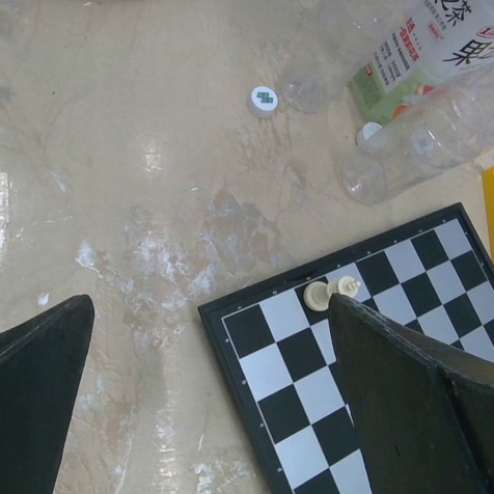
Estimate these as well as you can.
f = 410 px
<question>For my lab report, what is the width of the white cap at pixel column 264, row 101?
a) 6.2 centimeters
b) 3.2 centimeters</question>
<answer>b</answer>
<question>Measure the straight-line distance from the white cap at pixel column 264, row 101 to the bottle at pixel column 473, row 113.
a) 19.3 centimeters
b) 32.3 centimeters</question>
<answer>a</answer>
<question>For this photo, is the chessboard at pixel column 428, row 275 or the bottle at pixel column 473, row 113 closer to the camera?
a) the chessboard
b) the bottle</question>
<answer>b</answer>
